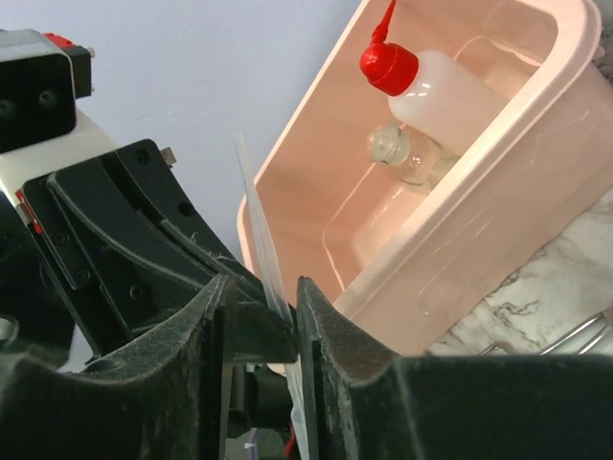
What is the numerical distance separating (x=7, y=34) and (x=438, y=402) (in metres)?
0.209

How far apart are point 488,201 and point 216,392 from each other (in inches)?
7.73

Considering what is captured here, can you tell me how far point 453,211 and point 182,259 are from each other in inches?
5.65

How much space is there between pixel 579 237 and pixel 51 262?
1.079 ft

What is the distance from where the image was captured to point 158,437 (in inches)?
2.25

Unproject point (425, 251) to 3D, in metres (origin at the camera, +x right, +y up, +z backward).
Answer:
(0.070, -0.013, -0.251)

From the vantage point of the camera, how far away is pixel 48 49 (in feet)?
0.538

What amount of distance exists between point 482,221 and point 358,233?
239 millimetres

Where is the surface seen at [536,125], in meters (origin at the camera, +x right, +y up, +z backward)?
(0.115, 0.052, -0.214)

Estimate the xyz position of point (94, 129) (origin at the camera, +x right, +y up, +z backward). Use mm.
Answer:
(-104, 49, -197)

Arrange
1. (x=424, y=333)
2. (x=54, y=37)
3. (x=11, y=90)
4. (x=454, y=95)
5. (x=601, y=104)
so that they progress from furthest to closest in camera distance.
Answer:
(x=424, y=333)
(x=454, y=95)
(x=601, y=104)
(x=54, y=37)
(x=11, y=90)

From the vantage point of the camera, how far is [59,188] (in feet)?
0.524

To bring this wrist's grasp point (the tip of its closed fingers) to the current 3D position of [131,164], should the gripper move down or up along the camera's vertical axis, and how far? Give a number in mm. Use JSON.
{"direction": "up", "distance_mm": 49}

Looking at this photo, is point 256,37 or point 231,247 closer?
point 256,37

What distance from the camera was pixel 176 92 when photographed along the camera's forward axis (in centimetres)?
59.0

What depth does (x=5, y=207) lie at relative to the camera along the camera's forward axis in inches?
8.46

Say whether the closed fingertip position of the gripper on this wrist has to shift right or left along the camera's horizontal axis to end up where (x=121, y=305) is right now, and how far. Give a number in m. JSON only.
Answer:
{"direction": "left", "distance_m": 0.066}

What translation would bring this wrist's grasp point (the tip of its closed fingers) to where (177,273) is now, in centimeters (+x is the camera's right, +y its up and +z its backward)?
(-3.6, 0.3, -1.1)

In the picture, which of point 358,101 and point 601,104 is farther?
point 358,101

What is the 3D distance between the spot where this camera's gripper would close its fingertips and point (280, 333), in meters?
0.019

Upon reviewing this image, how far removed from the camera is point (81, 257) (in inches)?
6.77

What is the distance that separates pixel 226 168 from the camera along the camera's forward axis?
66.2 cm

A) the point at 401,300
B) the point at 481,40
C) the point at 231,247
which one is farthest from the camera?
the point at 231,247

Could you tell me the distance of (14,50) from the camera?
15.6 cm

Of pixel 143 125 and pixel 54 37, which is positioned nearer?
pixel 54 37

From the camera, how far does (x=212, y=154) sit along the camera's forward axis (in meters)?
0.644

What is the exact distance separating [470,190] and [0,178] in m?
0.220
